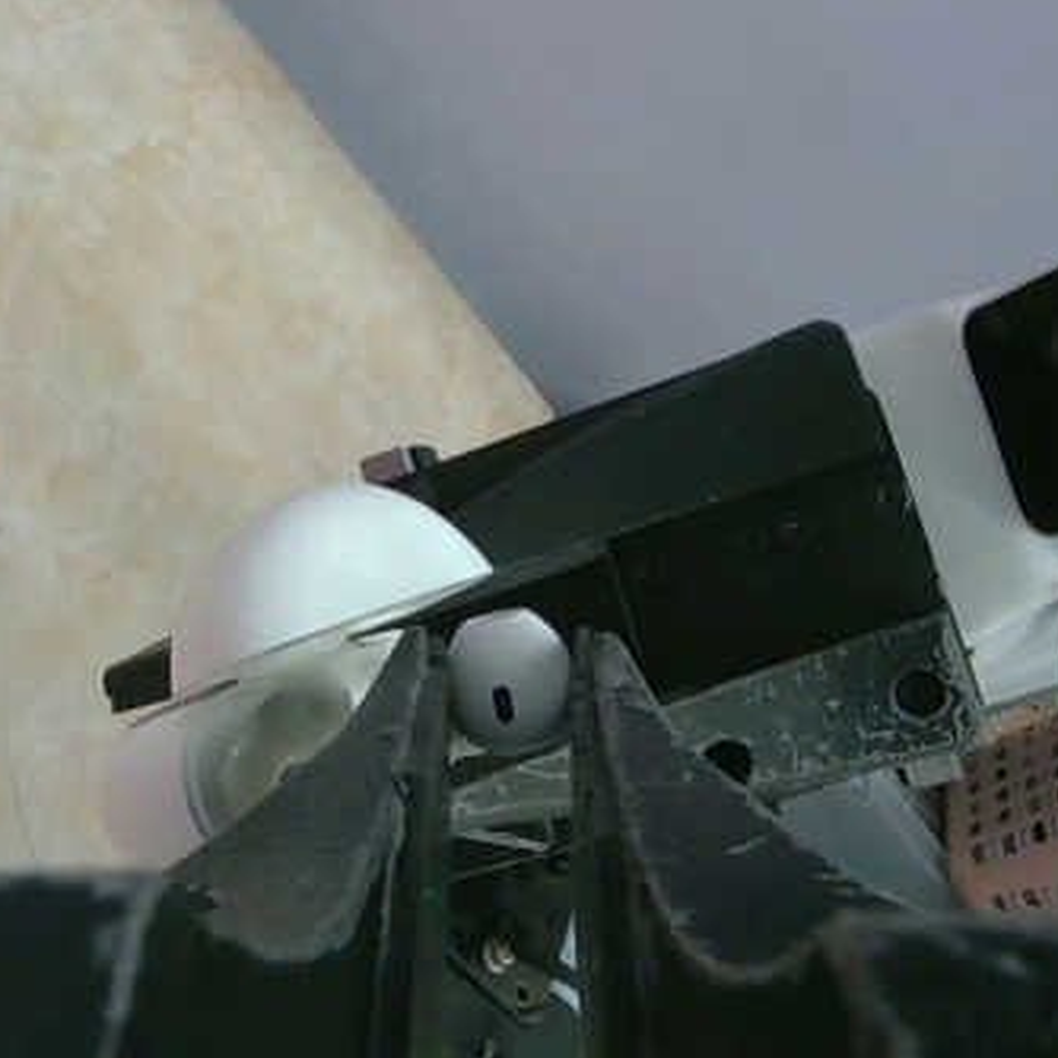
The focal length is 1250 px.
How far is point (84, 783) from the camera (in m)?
0.41
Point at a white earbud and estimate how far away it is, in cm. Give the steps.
Pixel: (509, 662)
Opposite edges: (509, 611), (509, 751)
Apparent span = 751 - 611 = 140 px
True span: about 1.6 cm
Distance from the camera = focal length * true span / apparent span = 1250 * 1.6 / 140 = 14.3 cm
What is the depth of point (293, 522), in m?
0.14
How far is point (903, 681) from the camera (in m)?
0.19
